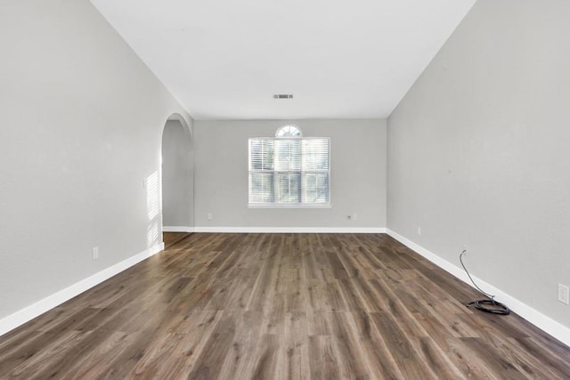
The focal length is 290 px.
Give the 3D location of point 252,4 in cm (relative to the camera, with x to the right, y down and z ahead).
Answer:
(-35, -202, 315)

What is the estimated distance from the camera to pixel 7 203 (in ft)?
6.98

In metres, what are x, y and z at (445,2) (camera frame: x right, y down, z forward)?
(1.68, -1.96, 3.02)

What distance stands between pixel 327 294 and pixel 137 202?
2812 mm

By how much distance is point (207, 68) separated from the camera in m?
4.26

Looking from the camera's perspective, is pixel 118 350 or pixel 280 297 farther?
pixel 280 297

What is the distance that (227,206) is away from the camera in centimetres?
629

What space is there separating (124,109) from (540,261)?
445cm

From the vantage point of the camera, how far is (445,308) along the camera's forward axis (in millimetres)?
2449

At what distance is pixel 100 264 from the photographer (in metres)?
3.17

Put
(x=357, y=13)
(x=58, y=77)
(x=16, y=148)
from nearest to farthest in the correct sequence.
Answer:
(x=16, y=148)
(x=58, y=77)
(x=357, y=13)

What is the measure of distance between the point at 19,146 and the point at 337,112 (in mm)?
4944

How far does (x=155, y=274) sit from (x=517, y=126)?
12.8 ft

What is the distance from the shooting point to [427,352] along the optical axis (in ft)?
5.89

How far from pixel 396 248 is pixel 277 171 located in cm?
291

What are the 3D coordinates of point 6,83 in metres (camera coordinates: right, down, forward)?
(-2.03, -0.78, 2.11)

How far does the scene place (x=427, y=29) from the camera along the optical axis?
135 inches

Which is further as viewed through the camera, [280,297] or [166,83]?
[166,83]

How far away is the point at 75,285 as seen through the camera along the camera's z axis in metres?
2.78

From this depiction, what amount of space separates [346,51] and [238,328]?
356cm

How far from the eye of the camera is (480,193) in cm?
288

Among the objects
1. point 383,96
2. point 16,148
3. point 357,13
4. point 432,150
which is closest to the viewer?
point 16,148

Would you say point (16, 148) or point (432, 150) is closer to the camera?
point (16, 148)
